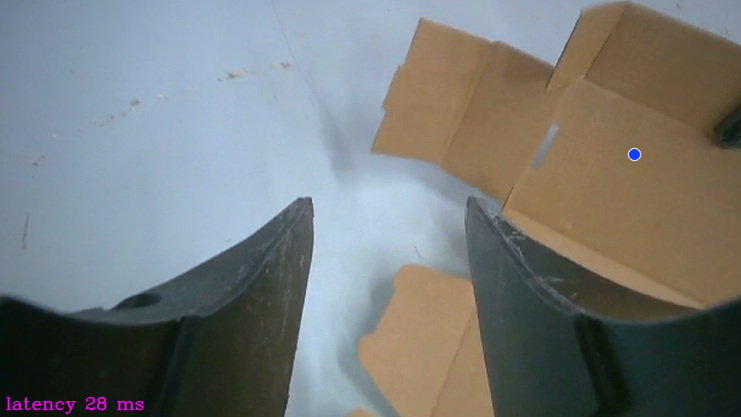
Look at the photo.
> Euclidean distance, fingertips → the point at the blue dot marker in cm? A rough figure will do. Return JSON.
{"value_cm": 18}
